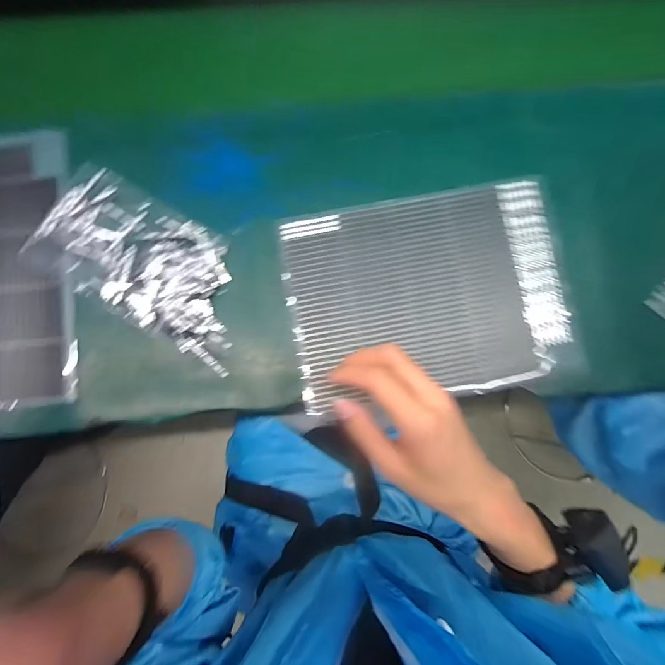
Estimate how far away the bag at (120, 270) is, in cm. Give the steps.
Endpoints: (21, 248), (228, 371)
True size ≈ 26.6 cm
Size in pixels = √((228 − 21)² + (371 − 248)²) = 241 px
Focal length ≈ 380 px
Depth = focal length × true size / size in pixels = 380 × 26.6 / 241 = 41.9 cm
